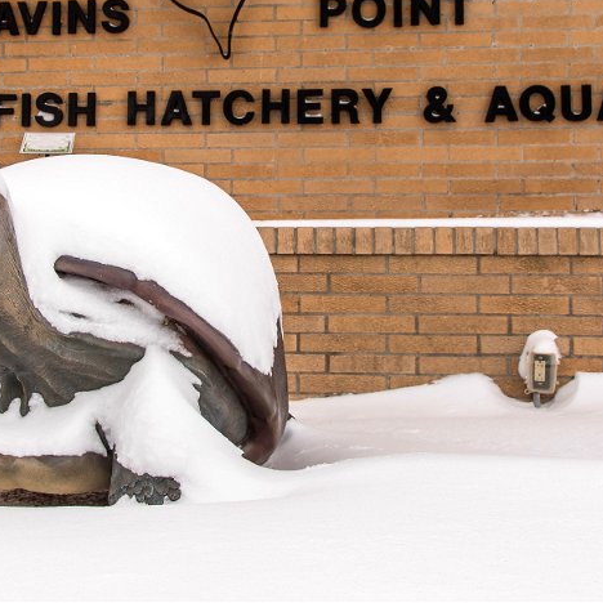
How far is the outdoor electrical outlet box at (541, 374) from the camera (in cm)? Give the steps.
Edges: (545, 354), (542, 394)
Real size ≈ 16.3 cm
Size in pixels = √((545 - 542)² + (394 - 354)²) = 40 px
Focal length ≈ 990 px
Distance from the camera = focal length · real size / size in pixels = 990 · 16.3 / 40 = 403.4 cm
